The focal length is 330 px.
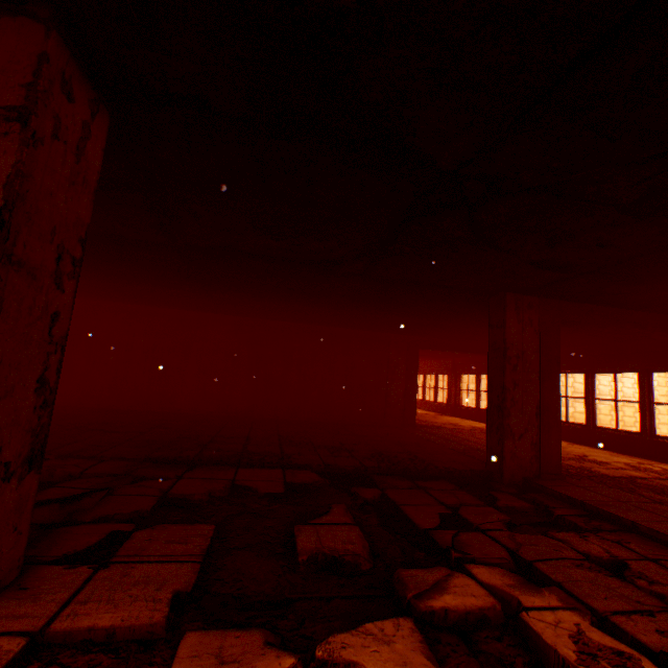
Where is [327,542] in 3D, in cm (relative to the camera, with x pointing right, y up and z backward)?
(-5, -150, -241)

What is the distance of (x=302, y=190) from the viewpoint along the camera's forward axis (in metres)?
2.88

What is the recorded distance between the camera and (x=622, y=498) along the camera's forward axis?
4.03m

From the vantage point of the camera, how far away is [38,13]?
5.20ft

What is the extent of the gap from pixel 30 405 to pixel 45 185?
1.11m

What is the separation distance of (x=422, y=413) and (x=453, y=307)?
390 inches

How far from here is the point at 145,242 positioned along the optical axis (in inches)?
172

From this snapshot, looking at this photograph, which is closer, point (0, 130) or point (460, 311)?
point (0, 130)

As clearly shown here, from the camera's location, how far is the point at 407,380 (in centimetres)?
984

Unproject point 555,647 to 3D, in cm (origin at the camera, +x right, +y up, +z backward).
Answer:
(103, -146, -156)

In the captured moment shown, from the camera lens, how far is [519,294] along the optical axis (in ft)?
16.7

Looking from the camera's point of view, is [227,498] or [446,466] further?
[446,466]

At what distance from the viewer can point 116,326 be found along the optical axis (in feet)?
28.1

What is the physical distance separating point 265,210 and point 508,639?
11.8 feet

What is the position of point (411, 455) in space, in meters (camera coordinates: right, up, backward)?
(1.29, -2.01, -5.53)

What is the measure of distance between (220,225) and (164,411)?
21.0ft

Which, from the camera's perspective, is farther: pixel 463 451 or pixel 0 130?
pixel 463 451

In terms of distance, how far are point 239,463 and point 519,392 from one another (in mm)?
4040

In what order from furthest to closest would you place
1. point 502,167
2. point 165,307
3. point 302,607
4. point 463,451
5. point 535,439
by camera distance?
point 165,307 > point 463,451 > point 535,439 > point 502,167 > point 302,607

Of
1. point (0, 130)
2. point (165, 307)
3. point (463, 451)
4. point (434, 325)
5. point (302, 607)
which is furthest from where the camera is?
point (165, 307)

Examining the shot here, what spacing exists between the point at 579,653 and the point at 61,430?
6488mm

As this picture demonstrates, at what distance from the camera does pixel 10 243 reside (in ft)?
4.83

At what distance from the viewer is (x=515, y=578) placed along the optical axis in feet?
7.02
